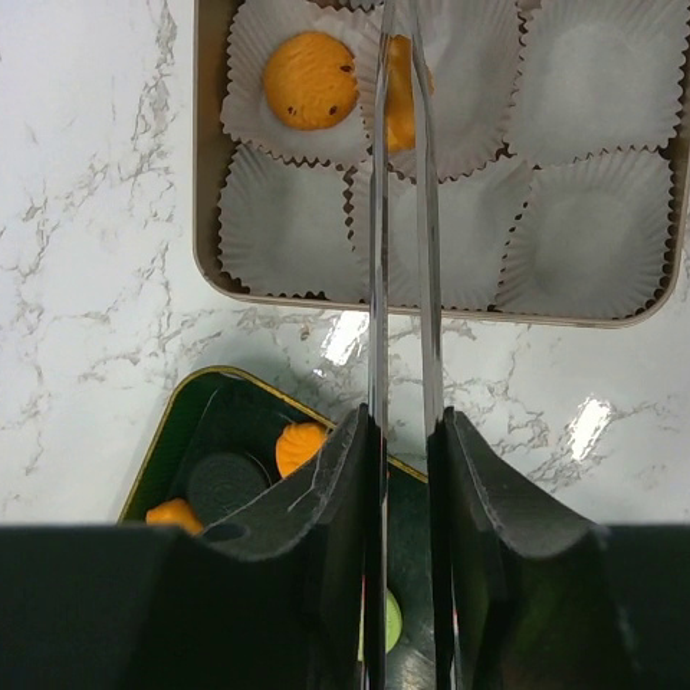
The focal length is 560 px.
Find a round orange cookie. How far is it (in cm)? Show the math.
Position in the image: (309, 79)
Endpoints: (302, 34), (315, 128)
Size in the image = √((315 - 302)² + (128 - 34)²) = 95 px
Physical size ≈ 4.0 cm
Distance from the camera = focal length · physical size / size in the image = 560 · 4.0 / 95 = 23.6 cm
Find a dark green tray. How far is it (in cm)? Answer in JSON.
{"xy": [223, 410], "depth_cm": 28.9}
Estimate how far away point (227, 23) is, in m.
0.231
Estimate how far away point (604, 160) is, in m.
0.220
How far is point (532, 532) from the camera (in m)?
0.072
